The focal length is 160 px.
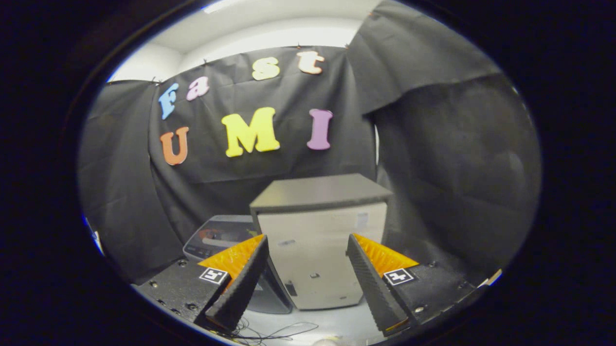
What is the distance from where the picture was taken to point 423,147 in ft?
1.703

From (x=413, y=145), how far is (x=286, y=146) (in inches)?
28.62

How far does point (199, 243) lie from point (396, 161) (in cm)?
112.0

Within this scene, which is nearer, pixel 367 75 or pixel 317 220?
pixel 317 220

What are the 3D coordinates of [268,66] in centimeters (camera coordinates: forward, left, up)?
(84.3, 29.2, 88.0)

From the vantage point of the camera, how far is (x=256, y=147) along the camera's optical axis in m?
0.949

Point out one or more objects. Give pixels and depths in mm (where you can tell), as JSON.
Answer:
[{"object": "small boxy washing machine", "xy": [319, 251], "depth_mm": 395}, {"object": "grey gadget", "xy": [220, 237]}]

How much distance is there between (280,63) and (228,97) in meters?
0.466

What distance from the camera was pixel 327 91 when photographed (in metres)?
0.915

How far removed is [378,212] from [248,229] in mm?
601

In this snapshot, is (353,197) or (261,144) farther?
(261,144)

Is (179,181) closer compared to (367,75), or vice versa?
(367,75)

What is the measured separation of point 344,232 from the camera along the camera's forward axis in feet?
1.261

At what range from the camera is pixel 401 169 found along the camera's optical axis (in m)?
0.723

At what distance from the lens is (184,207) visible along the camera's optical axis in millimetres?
956

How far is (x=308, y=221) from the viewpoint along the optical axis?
0.373 meters

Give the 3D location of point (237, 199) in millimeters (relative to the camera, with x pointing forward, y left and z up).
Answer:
(1005, 497, -215)

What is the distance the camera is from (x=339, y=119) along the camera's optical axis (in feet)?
3.148
